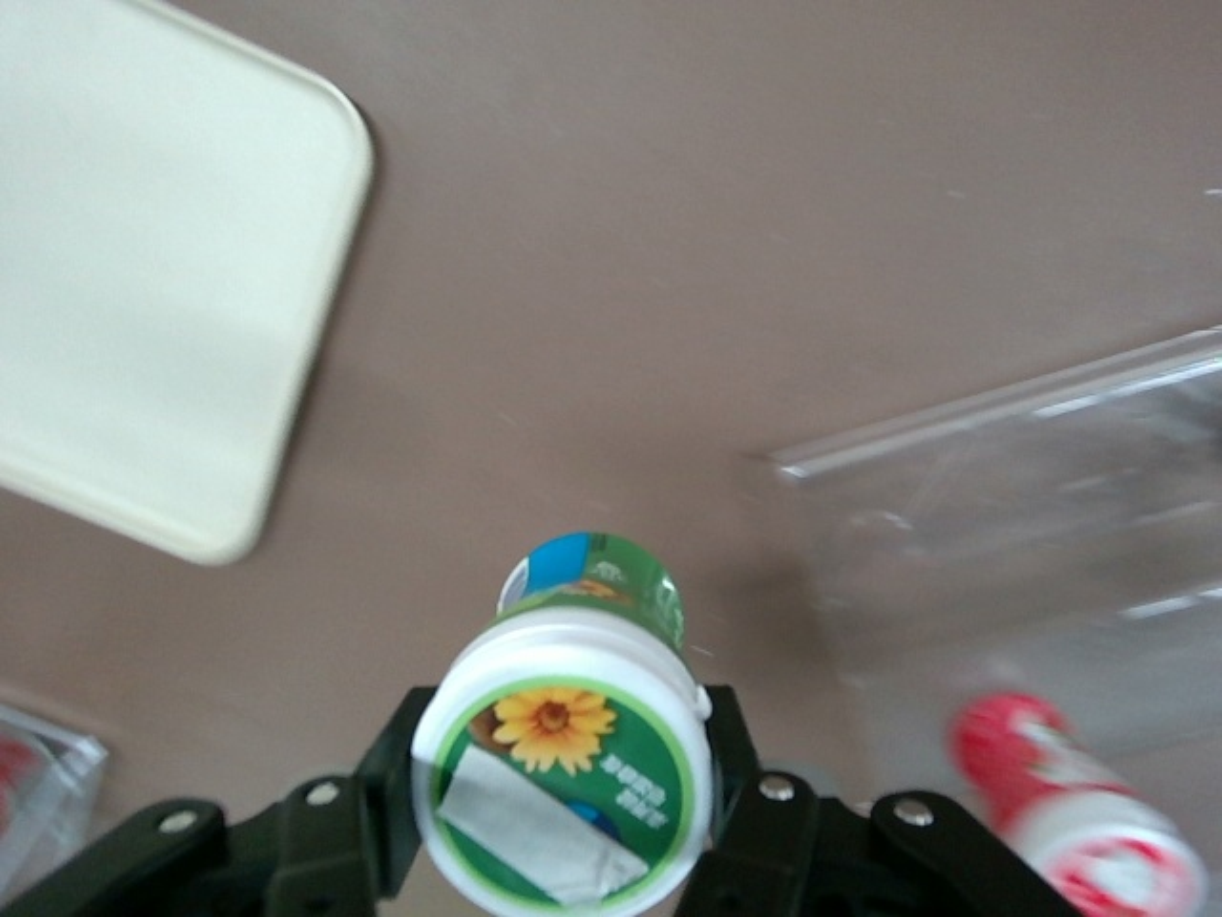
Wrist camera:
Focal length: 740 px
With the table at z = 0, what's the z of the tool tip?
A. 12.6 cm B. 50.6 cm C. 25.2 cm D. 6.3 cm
C. 25.2 cm
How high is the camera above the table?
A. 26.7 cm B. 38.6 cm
B. 38.6 cm
